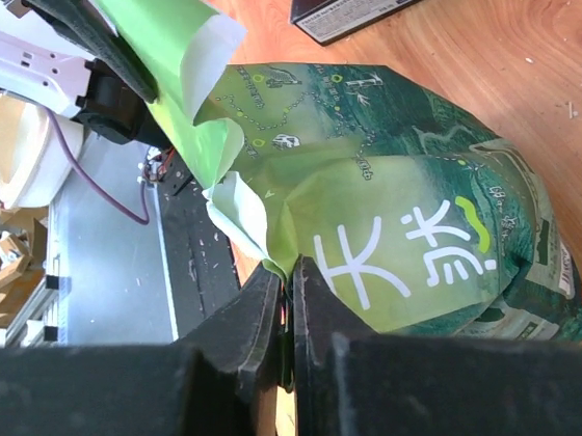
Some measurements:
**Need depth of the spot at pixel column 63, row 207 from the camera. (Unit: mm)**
984 mm

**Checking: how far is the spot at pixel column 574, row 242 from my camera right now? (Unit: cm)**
26 cm

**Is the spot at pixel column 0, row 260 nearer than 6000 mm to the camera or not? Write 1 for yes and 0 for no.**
1

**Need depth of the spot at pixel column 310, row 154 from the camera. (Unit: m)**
0.18 m

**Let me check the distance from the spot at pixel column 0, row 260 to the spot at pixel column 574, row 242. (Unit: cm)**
357 cm

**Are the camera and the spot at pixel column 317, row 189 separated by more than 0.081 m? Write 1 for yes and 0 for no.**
1

